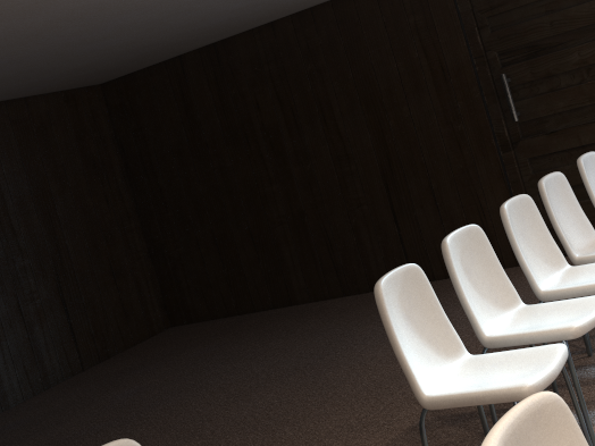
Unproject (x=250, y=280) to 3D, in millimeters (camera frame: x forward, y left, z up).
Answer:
(9288, 422, -515)

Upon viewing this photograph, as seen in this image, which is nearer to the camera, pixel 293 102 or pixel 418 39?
pixel 418 39

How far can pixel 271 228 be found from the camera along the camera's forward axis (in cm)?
901

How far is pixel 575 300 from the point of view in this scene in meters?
4.27

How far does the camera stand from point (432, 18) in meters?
7.62

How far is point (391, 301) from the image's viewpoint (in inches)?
147

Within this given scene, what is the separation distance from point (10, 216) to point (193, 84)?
76.1 inches

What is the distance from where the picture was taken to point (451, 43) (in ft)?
24.9

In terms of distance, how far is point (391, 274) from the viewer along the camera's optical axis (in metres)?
3.79

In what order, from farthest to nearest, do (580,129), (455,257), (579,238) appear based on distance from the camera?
(580,129) > (579,238) > (455,257)

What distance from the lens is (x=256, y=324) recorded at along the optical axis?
28.8 feet

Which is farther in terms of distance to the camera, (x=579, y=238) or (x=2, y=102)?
(x=2, y=102)

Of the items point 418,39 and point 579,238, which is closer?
point 579,238

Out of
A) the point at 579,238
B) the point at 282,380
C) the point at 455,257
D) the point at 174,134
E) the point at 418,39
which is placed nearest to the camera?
the point at 455,257

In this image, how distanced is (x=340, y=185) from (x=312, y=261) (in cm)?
77

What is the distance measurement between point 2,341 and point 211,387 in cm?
238

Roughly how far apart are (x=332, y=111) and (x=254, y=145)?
2.94 ft

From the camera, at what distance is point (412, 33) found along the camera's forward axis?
305 inches

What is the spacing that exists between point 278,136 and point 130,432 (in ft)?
10.4

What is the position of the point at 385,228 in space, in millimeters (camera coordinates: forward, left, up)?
(8335, -735, -44)

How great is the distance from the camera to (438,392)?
3.62 meters

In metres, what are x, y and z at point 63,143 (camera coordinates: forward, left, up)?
(9.28, 2.13, 0.74)

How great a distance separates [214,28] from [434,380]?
4.80 meters
